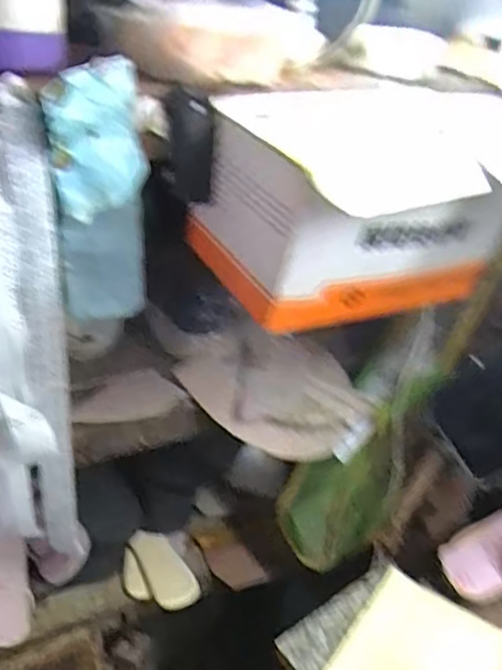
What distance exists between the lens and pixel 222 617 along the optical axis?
111.0 centimetres

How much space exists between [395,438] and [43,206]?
36.3 cm

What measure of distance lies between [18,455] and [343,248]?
0.927 ft

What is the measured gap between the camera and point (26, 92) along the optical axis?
36.5cm

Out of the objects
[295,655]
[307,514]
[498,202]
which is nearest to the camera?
[498,202]

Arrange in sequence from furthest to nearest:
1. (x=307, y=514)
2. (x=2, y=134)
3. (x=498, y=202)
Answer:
(x=307, y=514), (x=498, y=202), (x=2, y=134)

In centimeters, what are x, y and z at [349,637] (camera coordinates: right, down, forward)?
(8.7, 26.7, 52.8)

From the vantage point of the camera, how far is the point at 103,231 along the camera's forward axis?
43.7 cm

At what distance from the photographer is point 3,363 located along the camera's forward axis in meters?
0.427

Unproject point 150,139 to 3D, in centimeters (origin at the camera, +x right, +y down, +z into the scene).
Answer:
(-6.7, -12.9, 41.0)

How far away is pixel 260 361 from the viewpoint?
62.9 centimetres

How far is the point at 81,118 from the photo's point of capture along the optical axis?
0.377 metres

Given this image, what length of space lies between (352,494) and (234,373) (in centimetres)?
17.4

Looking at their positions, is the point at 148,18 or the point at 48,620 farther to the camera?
the point at 48,620

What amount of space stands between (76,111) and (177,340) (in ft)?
0.883

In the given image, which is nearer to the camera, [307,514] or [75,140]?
[75,140]

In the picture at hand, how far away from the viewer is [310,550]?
2.115 ft

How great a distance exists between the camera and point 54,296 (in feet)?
1.399

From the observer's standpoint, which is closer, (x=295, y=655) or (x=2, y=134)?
(x=2, y=134)

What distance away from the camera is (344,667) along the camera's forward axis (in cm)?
50.1

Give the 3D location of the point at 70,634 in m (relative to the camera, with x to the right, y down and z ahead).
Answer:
(-0.192, 0.319, 0.630)

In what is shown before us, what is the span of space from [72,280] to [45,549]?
33.2cm

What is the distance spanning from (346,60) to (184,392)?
31.7cm
